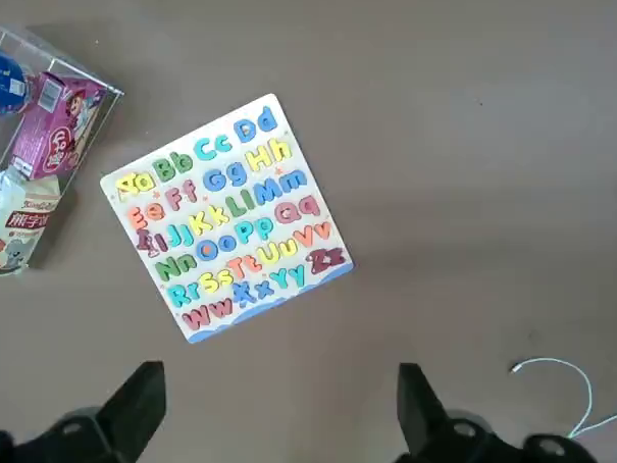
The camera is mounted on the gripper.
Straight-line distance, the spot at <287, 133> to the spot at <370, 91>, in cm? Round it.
Roughly 14 cm in a straight line.
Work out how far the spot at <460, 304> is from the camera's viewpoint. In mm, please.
665 mm.
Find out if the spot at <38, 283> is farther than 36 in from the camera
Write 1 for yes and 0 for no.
0
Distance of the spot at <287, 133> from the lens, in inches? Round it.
It's roughly 24 in from the lens.
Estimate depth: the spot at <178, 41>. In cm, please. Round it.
Roughly 58 cm from the viewpoint.
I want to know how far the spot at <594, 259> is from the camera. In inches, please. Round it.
The camera is 26 in from the spot at <594, 259>.
